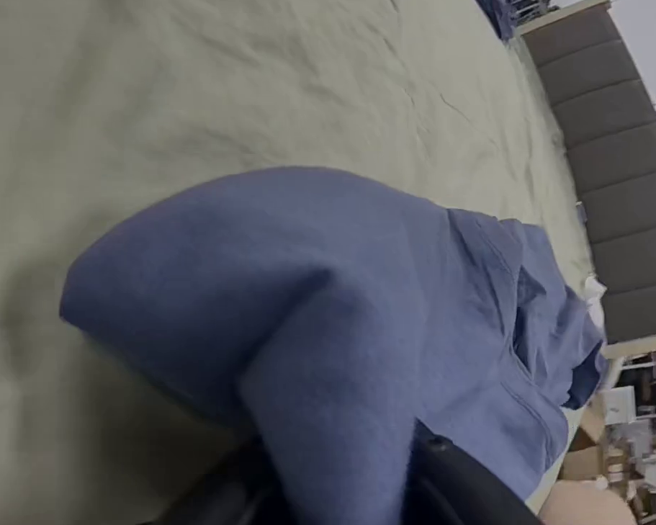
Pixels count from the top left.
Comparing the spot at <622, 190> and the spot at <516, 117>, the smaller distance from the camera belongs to the spot at <516, 117>.
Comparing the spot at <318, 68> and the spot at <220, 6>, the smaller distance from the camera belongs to the spot at <220, 6>.
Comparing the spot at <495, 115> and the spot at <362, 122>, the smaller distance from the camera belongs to the spot at <362, 122>.
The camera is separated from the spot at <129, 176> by 102 mm.
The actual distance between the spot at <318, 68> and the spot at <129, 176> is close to 117 mm.
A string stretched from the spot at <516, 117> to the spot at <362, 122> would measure 503 mm.
